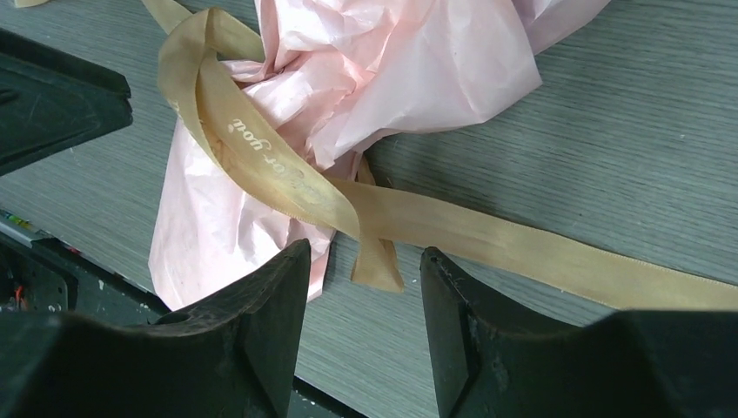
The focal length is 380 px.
Robot, how far forward along the tool axis is the tan ribbon near 380,215 from your fingertips? Roughly is fine. -> 4 centimetres
Tell me if the tool tip is pointed at the tan ribbon near 380,215 with no more than 1 centimetre of miss. Yes or no? -> No
